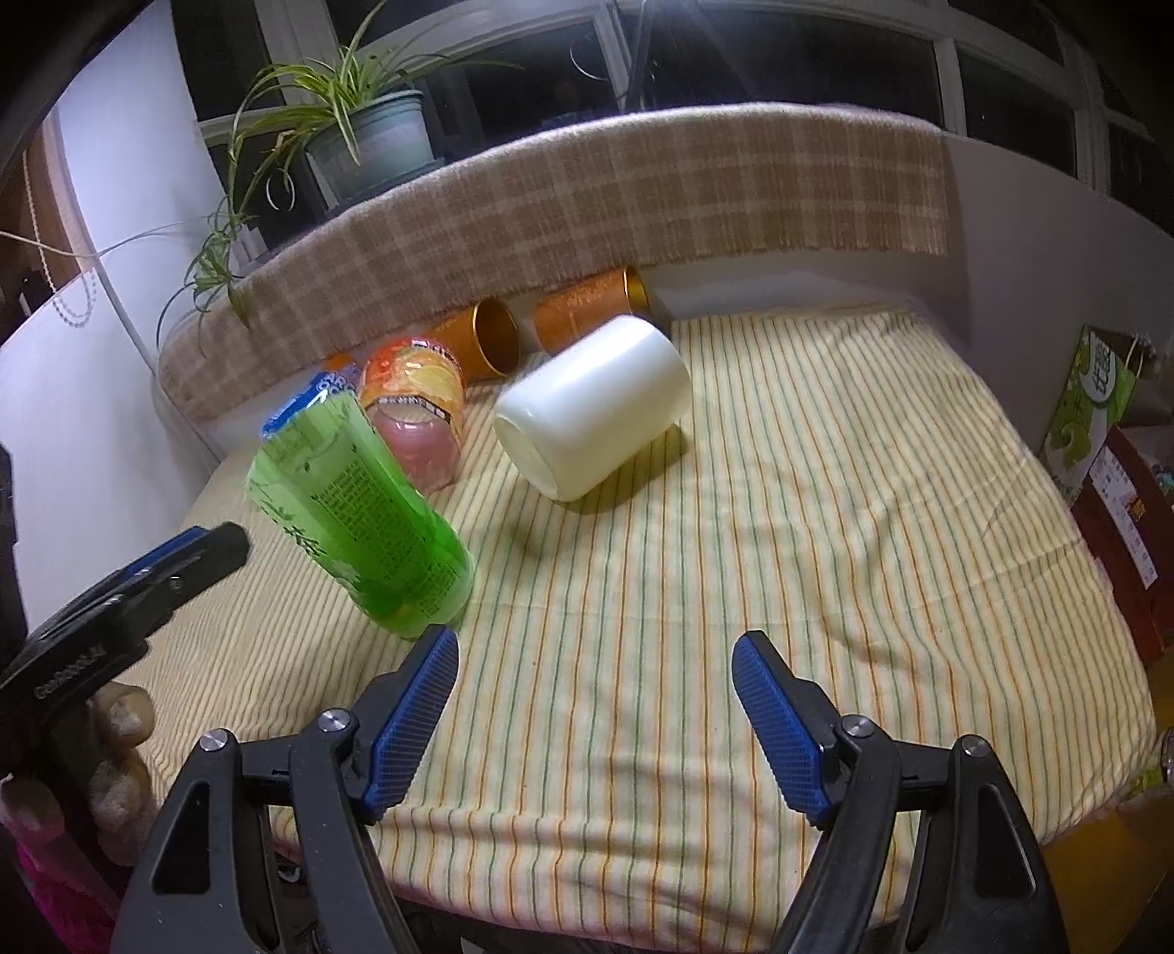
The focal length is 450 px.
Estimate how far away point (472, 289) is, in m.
0.354
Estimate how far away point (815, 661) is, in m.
0.163
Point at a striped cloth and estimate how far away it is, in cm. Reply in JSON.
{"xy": [845, 498], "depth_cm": 20.9}
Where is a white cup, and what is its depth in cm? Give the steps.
Pixel: (601, 398)
Endpoints: (557, 355), (631, 457)
Apparent size = sqrt((631 - 557)^2 + (457 - 355)^2) = 126 px
True size: about 6.8 cm
Distance = focal length * true size / apparent size = 450 * 6.8 / 126 = 24.3 cm
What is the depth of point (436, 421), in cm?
25.9
